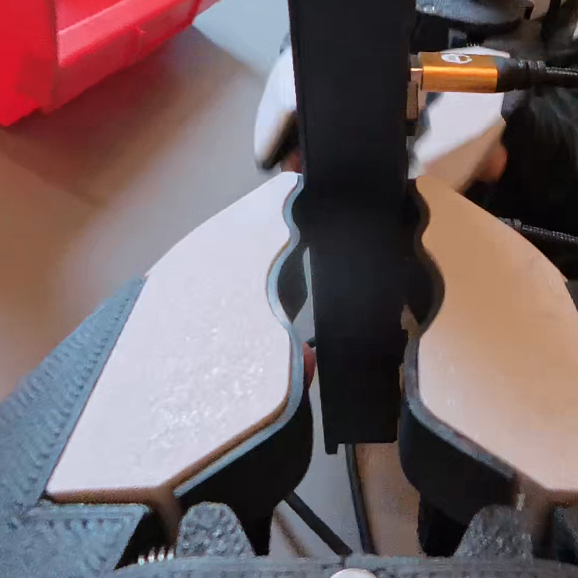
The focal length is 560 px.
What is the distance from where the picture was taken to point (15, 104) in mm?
246

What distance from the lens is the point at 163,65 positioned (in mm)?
344

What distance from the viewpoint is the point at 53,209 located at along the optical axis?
0.822ft

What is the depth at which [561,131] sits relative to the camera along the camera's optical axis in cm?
35.8

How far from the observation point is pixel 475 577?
0.176 ft

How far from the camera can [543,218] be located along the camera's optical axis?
392 mm

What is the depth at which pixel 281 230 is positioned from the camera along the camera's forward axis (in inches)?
4.17

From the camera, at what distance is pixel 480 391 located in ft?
0.243

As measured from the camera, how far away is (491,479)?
66 millimetres

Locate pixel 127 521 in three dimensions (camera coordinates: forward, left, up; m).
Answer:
(0.066, 0.016, -0.024)
